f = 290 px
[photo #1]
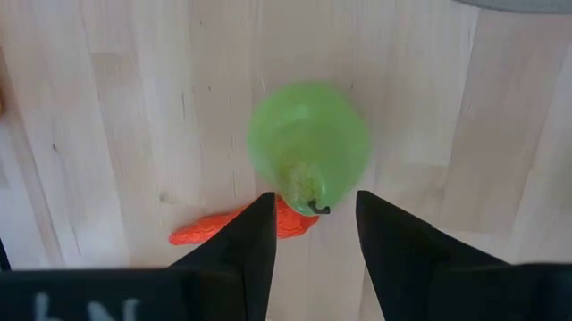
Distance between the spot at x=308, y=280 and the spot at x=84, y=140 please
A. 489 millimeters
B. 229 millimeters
B. 229 millimeters
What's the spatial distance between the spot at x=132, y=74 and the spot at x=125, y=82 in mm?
9 millimeters
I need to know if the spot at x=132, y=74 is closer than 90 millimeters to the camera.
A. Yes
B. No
B. No
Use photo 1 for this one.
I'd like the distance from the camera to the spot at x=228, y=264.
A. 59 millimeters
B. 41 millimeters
A. 59 millimeters
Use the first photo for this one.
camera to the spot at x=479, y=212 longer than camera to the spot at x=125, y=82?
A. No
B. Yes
A. No
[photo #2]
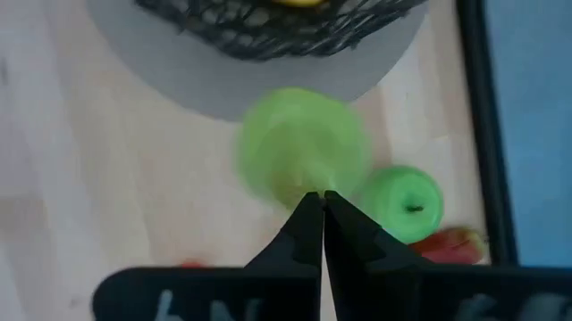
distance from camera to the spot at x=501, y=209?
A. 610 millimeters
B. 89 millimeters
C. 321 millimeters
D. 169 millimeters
C. 321 millimeters
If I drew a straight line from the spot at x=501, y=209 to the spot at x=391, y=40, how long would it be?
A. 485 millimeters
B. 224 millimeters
B. 224 millimeters
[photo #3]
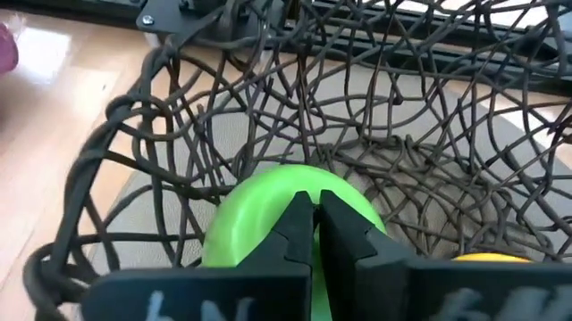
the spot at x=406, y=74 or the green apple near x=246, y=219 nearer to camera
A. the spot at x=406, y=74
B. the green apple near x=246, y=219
B. the green apple near x=246, y=219
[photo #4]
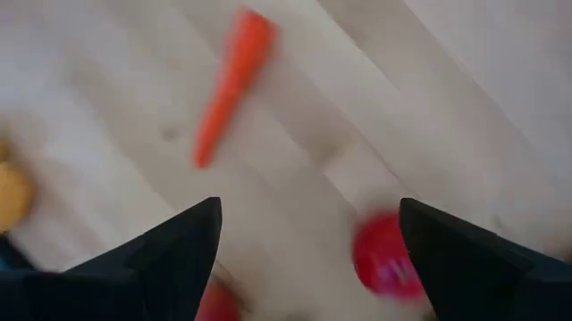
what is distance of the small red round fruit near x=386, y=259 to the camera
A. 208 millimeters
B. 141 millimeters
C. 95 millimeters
A. 208 millimeters
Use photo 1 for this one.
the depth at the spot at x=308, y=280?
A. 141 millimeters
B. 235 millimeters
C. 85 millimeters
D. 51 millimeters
B. 235 millimeters
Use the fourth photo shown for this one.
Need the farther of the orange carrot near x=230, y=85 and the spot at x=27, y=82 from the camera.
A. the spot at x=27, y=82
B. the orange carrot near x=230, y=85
A. the spot at x=27, y=82
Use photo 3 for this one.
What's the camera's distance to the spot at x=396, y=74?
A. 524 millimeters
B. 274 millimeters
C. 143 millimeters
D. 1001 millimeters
B. 274 millimeters
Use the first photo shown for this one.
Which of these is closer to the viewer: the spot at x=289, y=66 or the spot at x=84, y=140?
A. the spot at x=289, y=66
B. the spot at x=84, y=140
A. the spot at x=289, y=66
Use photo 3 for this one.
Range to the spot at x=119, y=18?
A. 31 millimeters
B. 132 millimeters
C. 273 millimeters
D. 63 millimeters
C. 273 millimeters
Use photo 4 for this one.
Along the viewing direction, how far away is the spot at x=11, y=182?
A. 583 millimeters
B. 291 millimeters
B. 291 millimeters
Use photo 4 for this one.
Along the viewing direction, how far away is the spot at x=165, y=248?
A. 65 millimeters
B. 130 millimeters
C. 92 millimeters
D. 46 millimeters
A. 65 millimeters
